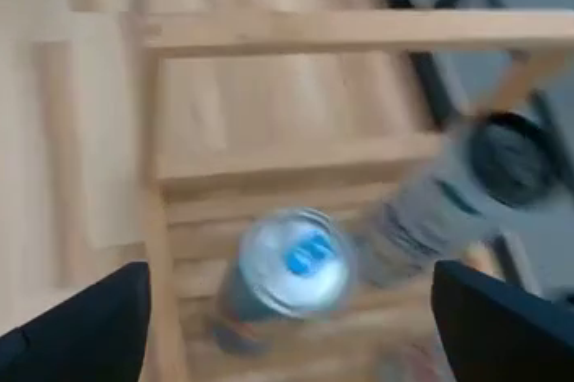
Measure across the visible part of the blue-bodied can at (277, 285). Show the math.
Actual size ≈ 4.6 cm
Edge pixels: (245, 231), (299, 320)
Apparent size = sqrt((299 - 245)^2 + (320 - 231)^2) = 104 px
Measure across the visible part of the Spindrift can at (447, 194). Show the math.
Actual size ≈ 4.5 cm
Edge pixels: (429, 166), (475, 239)
Apparent size = sqrt((475 - 429)^2 + (239 - 166)^2) = 86 px
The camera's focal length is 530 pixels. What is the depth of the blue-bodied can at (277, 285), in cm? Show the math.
Depth = focal length * actual size / apparent size = 530 * 4.6 / 104 = 23.4 cm
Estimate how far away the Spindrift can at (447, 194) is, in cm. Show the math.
Depth = focal length * actual size / apparent size = 530 * 4.5 / 86 = 27.7 cm
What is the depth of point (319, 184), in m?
0.413
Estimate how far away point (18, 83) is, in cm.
39.9
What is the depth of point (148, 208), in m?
0.361
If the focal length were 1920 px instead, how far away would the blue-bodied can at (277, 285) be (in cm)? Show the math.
Depth = focal length * actual size / apparent size = 1920 * 4.6 / 104 = 84.9 cm
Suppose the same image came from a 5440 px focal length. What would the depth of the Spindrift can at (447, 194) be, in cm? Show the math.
Depth = focal length * actual size / apparent size = 5440 * 4.5 / 86 = 284.7 cm
